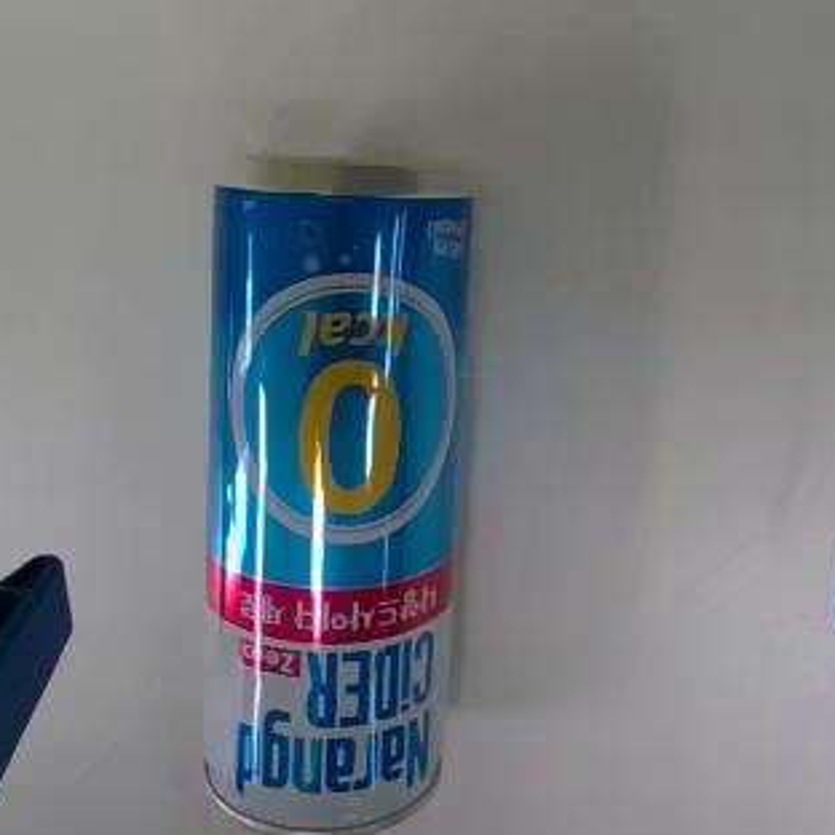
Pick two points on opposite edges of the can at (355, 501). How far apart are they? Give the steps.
Actual size ≈ 4.8 cm
Edges: (209, 497), (453, 504)
Size in pixels = sqrt((453 - 209)^2 + (504 - 497)^2) = 244 px
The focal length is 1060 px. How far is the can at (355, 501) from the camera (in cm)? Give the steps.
Depth = focal length * actual size / size in pixels = 1060 * 4.8 / 244 = 20.9 cm
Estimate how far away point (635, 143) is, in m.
0.224
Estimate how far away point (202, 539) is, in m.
0.263
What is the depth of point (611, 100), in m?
0.225
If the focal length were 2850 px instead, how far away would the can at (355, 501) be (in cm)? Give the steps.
Depth = focal length * actual size / size in pixels = 2850 * 4.8 / 244 = 56.1 cm
